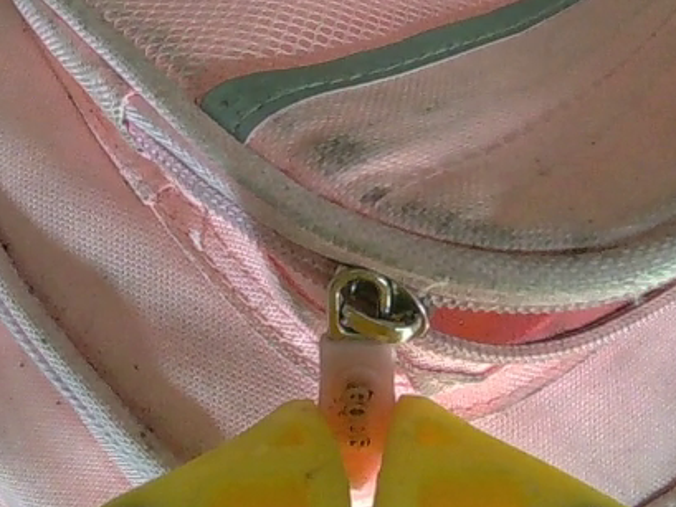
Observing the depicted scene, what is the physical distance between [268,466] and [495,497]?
2.5cm

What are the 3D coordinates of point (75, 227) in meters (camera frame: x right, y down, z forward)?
(-0.050, -0.005, 0.123)

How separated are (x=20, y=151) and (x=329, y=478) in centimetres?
9.2

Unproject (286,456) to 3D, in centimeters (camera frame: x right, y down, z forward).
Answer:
(-0.6, 2.3, 7.7)

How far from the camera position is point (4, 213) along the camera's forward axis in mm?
124

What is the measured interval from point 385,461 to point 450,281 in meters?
0.026

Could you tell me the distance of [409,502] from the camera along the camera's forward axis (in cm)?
6.9

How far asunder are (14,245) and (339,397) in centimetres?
7.3

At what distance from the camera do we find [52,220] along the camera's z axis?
4.87 inches

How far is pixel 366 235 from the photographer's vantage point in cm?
9.1

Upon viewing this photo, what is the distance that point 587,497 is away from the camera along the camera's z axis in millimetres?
69

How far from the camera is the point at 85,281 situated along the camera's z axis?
0.123m

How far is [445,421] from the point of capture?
0.282 feet

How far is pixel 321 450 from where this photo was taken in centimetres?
7.9
